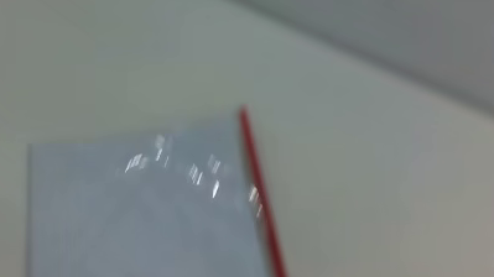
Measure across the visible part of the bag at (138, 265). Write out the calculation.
Real size ~ 23.0 cm
Edges: (29, 265), (281, 265)
Apparent size = 281 - 29 = 252 px
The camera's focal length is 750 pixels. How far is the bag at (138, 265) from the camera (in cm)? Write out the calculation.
Distance from the camera = focal length * real size / apparent size = 750 * 23.0 / 252 = 68.5 cm
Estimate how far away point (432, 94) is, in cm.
84.6
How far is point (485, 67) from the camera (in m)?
0.81
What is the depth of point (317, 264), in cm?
69.4
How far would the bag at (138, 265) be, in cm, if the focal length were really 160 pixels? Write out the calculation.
Distance from the camera = focal length * real size / apparent size = 160 * 23.0 / 252 = 14.6 cm
